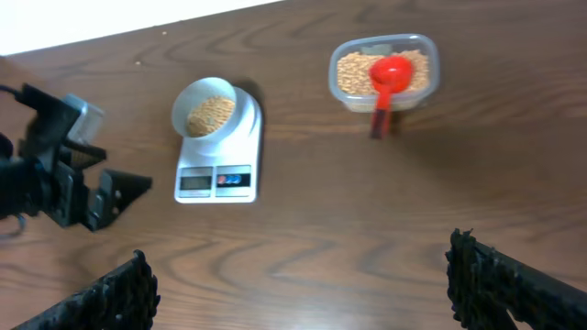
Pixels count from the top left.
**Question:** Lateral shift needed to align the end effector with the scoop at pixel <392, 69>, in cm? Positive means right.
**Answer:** 15.4

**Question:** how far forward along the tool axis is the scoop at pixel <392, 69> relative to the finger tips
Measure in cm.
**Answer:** 41.0

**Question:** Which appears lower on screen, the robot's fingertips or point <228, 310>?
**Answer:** point <228, 310>

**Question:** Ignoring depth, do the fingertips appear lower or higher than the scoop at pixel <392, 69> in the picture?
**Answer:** lower

